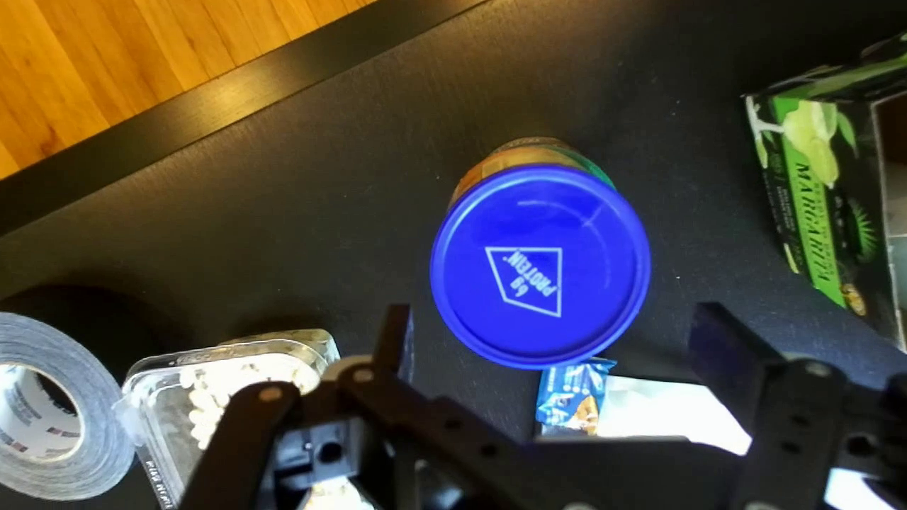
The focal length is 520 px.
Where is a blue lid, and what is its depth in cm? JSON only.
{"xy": [540, 252], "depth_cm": 21.0}
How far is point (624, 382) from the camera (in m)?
0.357
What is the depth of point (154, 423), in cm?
33.3
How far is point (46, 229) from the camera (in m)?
0.371
